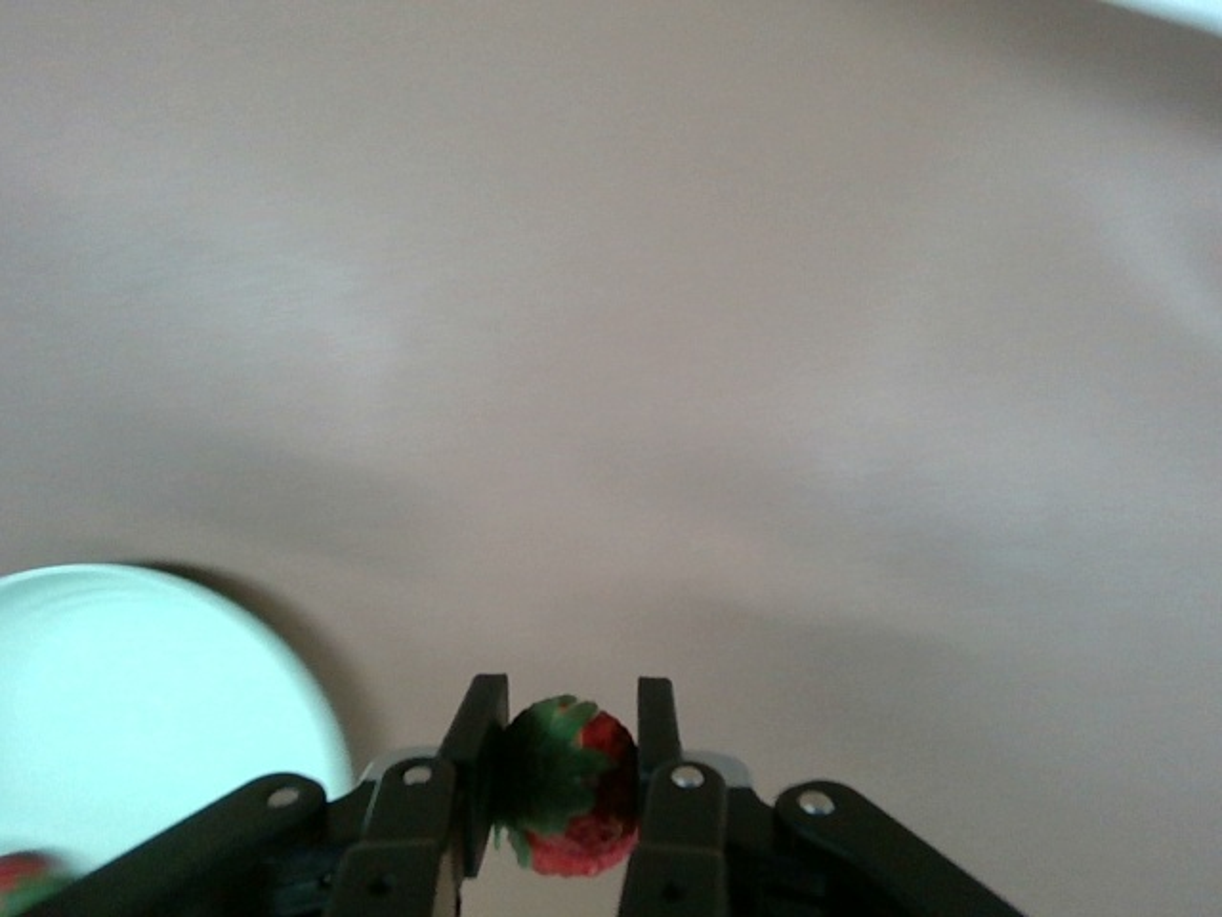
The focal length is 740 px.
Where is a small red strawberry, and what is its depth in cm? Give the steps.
Position in the image: (568, 801)
Endpoints: (564, 696), (564, 875)
Apparent size = 875 - 696 = 179 px
Actual size ~ 3.2 cm
Depth = focal length * actual size / apparent size = 740 * 3.2 / 179 = 13.2 cm
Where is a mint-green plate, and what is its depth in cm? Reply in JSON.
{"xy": [136, 707], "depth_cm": 31.9}
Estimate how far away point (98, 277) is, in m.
0.308
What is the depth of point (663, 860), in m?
0.090
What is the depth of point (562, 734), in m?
0.140
